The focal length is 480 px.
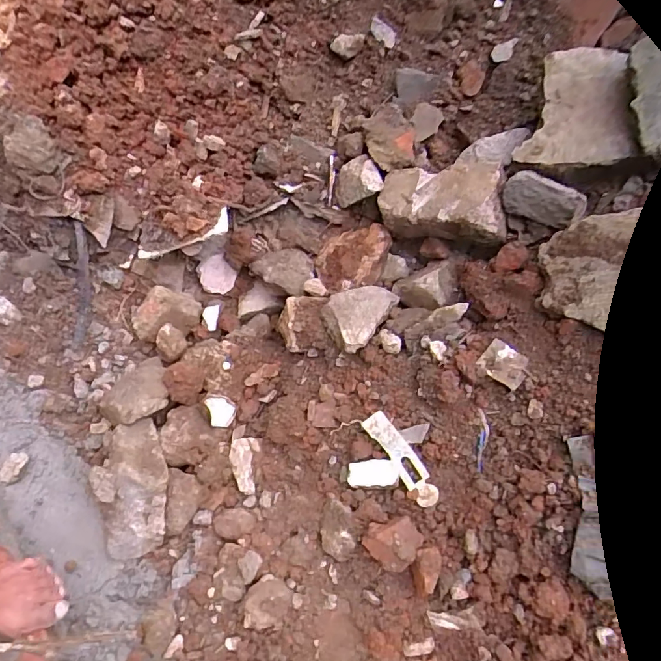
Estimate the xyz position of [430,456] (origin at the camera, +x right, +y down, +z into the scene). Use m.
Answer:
(0.150, 0.189, 0.726)

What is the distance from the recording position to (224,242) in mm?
988

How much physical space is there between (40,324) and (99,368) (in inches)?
6.52

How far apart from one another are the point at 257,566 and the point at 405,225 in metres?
0.60

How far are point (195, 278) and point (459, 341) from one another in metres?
0.58

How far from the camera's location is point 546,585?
2.090 feet

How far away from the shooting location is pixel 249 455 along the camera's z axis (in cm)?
83.4

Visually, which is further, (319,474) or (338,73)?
(338,73)

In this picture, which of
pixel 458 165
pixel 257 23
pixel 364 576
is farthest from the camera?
pixel 257 23

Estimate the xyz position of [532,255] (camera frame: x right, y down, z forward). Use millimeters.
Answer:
(312, -116, 748)

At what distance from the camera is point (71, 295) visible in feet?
3.26

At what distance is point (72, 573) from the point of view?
0.78 m

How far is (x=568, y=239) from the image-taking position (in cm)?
66.6

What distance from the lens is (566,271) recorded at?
2.199 feet

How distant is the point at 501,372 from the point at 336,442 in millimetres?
279

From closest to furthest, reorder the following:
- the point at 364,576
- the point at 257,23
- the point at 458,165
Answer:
the point at 364,576, the point at 458,165, the point at 257,23

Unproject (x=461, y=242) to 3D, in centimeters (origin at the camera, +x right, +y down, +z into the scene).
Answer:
(22.3, -14.9, 82.6)

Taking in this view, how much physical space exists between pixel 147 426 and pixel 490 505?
0.58m

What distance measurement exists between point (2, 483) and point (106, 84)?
2.475ft

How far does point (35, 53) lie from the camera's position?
921 mm

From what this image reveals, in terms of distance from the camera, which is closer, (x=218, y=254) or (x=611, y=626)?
(x=611, y=626)

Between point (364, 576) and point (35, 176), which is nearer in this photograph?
point (364, 576)

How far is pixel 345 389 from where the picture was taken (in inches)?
31.45
